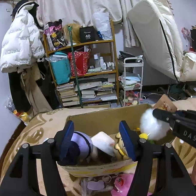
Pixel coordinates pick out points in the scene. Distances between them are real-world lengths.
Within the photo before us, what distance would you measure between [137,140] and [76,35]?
3.187ft

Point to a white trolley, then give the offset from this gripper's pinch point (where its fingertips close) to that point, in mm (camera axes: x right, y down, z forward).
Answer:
(132, 81), offset (334, -191, 702)

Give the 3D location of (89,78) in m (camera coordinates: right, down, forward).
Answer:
(-0.095, -0.215, 0.986)

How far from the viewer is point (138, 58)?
0.712 m

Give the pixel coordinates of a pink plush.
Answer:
[122, 185]

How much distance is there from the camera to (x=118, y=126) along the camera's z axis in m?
0.282

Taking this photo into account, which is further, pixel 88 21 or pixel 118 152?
pixel 88 21

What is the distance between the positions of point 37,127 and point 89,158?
0.334m

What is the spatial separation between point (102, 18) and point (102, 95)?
846mm

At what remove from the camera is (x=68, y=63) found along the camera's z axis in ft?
2.715

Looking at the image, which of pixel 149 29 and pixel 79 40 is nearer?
pixel 149 29

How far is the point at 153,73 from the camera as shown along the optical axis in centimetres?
119.8

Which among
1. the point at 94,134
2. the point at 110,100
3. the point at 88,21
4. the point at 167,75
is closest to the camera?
the point at 94,134

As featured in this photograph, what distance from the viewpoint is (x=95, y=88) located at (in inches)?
40.40

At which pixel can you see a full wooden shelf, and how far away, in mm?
(98,73), 919 mm

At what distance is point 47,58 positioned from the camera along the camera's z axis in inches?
28.58

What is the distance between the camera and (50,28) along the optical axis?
0.594 meters

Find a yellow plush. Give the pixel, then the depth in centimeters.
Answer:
(120,144), 22.5 centimeters

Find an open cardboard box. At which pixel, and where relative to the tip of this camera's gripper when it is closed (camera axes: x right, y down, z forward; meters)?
(105, 111), offset (0.022, 0.001, 0.115)

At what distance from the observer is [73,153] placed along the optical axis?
0.442 ft

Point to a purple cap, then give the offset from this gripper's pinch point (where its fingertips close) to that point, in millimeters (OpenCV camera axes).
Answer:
(81,144), offset (-29, 55, 30)

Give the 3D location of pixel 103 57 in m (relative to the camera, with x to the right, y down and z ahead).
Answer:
(0.073, -0.484, 1.053)

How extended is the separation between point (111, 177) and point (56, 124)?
1.013 ft
